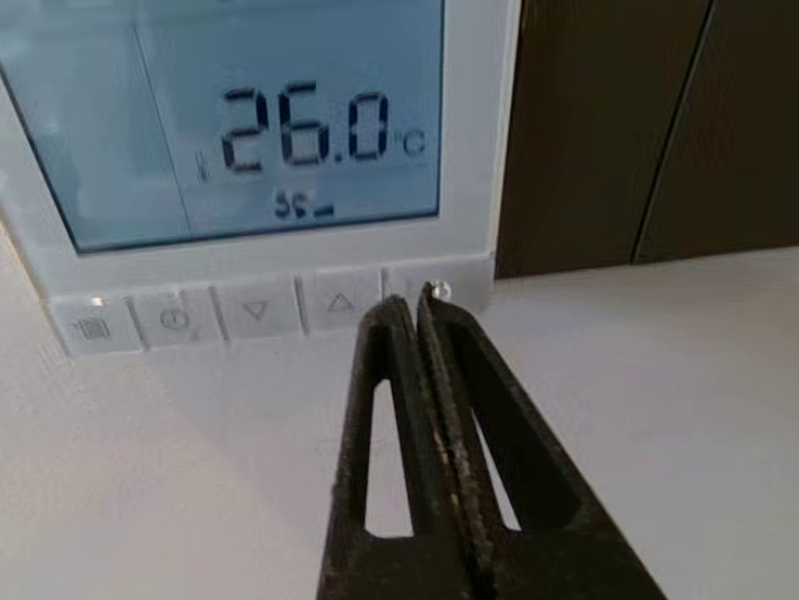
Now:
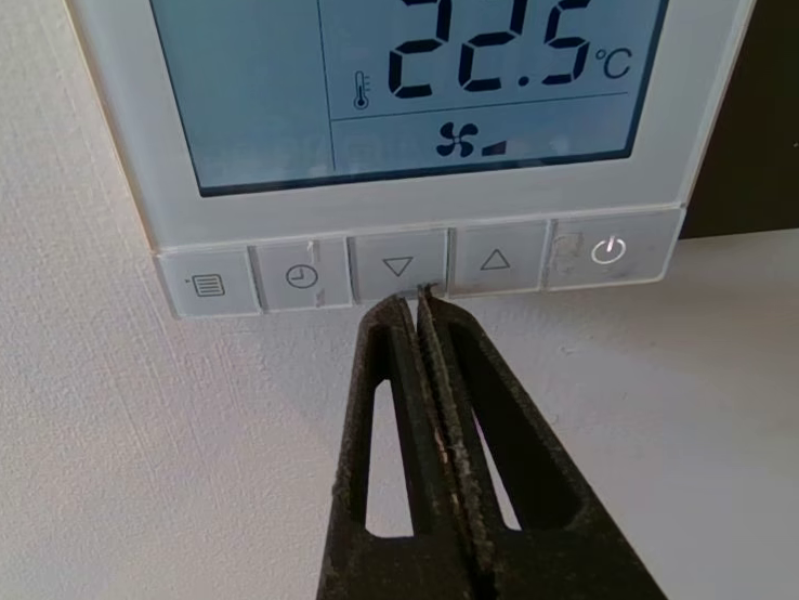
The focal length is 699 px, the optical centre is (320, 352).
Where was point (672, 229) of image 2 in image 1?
[488, 273]
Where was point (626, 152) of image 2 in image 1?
[435, 211]
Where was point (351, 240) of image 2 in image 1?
[213, 289]
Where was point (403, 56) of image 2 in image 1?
[232, 140]
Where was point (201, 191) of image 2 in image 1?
[77, 249]
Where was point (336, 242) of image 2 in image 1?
[200, 290]
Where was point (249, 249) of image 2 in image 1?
[126, 298]
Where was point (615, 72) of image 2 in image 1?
[413, 149]
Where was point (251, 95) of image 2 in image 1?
[105, 175]
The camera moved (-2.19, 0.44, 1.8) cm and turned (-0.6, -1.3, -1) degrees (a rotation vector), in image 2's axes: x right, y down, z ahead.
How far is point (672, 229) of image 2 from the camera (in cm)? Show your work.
Same point in image 1: (488, 273)
Lens distortion: small
Corrected for the turn = (488, 273) rotated by (0.6, 1.3, 1) degrees = (507, 268)
Disparity in x = 507 - 672 = -165 px
Pixels from centre = 507 - 320 = 187 px
Depth = (focal length · move right - pixels from centre · move ahead) / disparity = (699 · (-2.19) - 187 · 1.8) / (-165) = (-1530.81 - 336.6) / (-165) = -1867.41 / (-165) = 11.3 cm
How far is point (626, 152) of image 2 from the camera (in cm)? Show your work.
Same point in image 1: (435, 211)
Lens distortion: small
Corrected for the turn = (435, 211) rotated by (0.6, 1.3, 1) degrees = (454, 205)
Disparity in x = 454 - 626 = -172 px
Pixels from centre = 454 - 320 = 134 px
Depth = (focal length · move right - pixels from centre · move ahead) / disparity = (699 · (-2.19) - 134 · 1.8) / (-172) = (-1530.81 - 241.2) / (-172) = -1772.01 / (-172) = 10.3 cm
